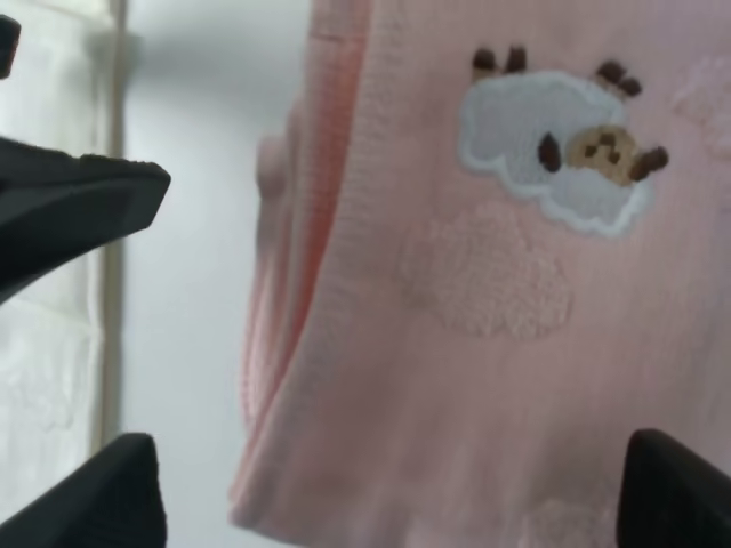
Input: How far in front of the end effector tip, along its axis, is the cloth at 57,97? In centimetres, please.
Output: Around 16.0 cm to go.
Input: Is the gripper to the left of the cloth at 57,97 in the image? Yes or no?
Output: No.
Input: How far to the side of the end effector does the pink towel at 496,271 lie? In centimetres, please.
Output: Looks like 2.5 cm right.
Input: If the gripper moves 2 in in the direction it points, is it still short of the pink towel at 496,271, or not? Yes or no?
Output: No.
